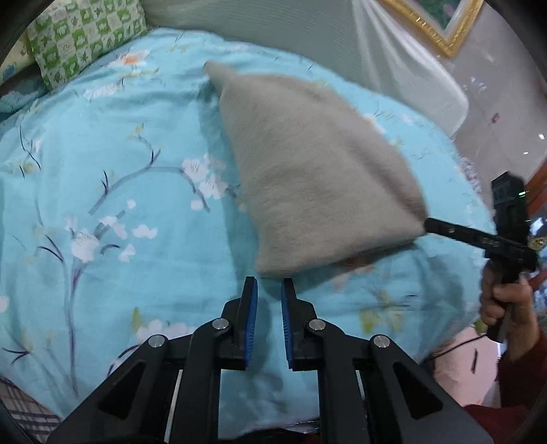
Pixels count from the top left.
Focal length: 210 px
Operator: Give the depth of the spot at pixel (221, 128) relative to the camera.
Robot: ~215 millimeters
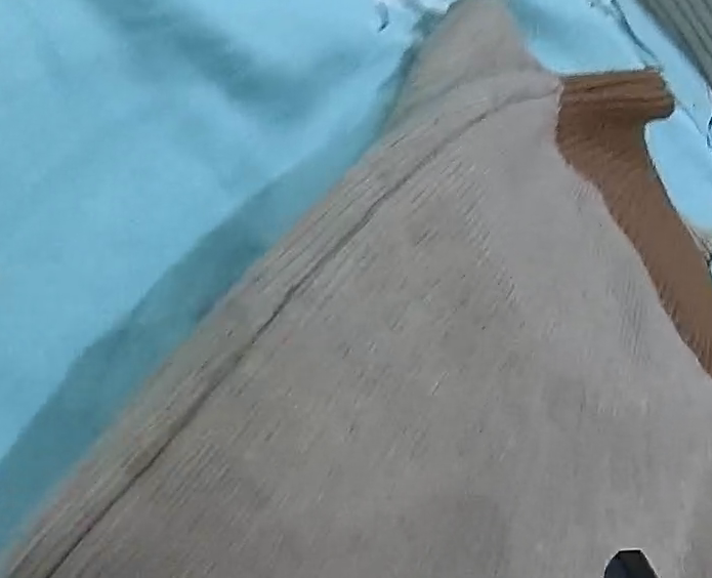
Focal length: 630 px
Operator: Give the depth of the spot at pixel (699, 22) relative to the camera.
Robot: ~395 millimeters
